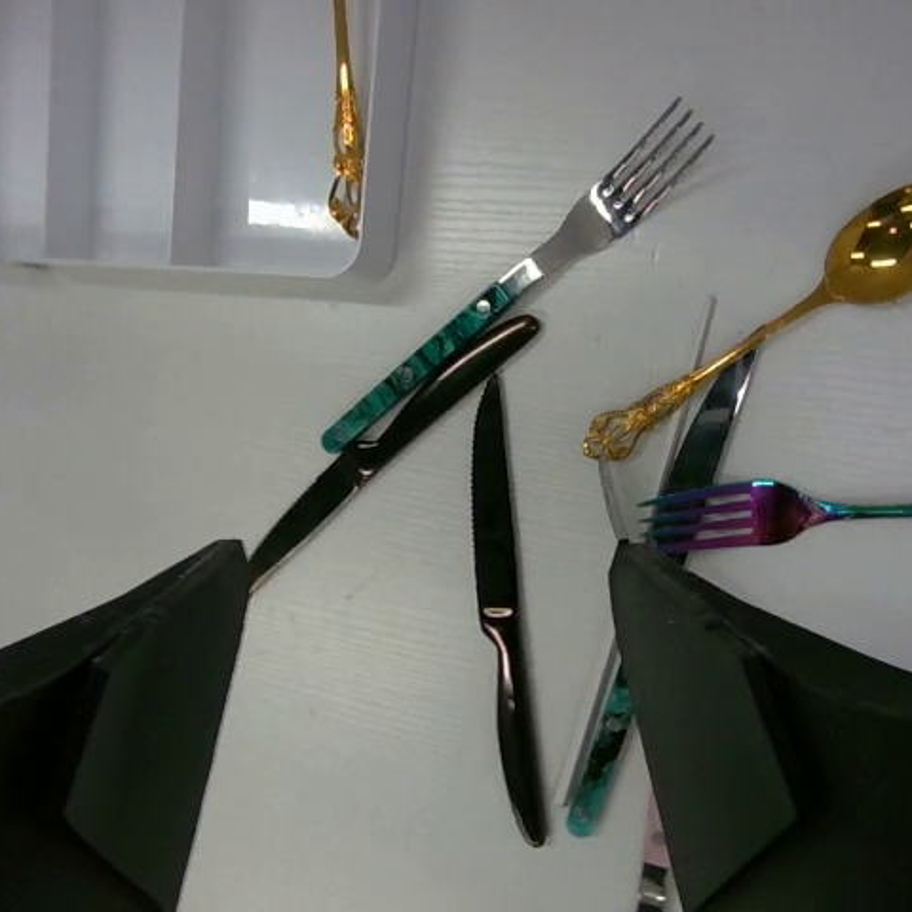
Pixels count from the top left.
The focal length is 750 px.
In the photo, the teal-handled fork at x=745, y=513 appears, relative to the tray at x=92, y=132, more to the right.
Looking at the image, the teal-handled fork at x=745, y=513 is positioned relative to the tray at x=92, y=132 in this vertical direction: down.
